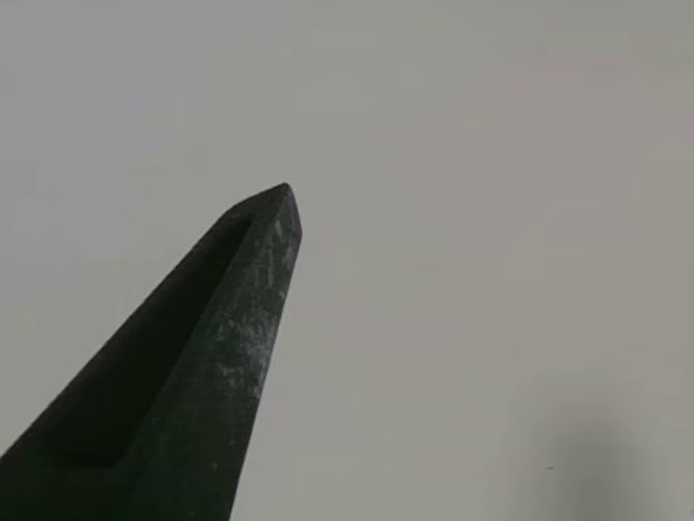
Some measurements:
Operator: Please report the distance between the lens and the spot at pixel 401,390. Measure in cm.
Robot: 21.1
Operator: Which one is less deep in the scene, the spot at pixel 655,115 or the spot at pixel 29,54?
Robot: spot at pixel 655,115
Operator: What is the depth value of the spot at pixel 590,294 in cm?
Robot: 22.3
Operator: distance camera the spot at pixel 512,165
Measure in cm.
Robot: 26.2
